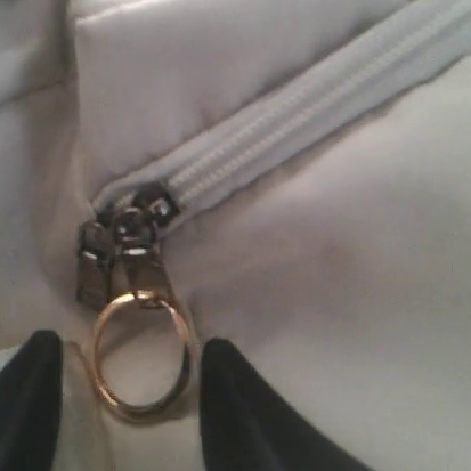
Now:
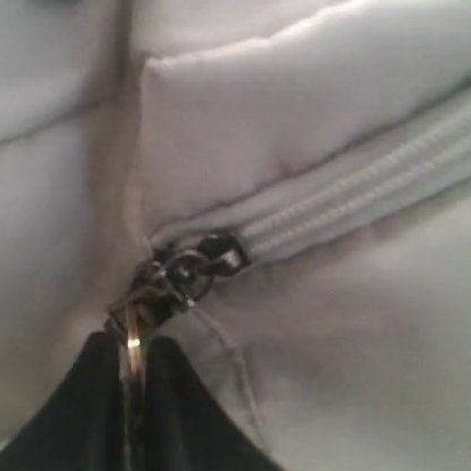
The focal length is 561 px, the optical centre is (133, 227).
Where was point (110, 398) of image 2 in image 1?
on the gripper
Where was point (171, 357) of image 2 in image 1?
on the gripper
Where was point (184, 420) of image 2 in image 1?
on the gripper
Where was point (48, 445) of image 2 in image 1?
on the gripper
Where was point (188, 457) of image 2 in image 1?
on the gripper
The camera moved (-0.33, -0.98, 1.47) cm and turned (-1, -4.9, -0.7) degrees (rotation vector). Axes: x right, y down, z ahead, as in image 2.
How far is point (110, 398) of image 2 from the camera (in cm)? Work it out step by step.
Same point in image 1: it moves with the camera, so can't triangulate
Depth by eye ≈ 9.2 cm
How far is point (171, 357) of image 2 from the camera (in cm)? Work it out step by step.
Same point in image 1: it moves with the camera, so can't triangulate
Depth by eye ≈ 10.6 cm
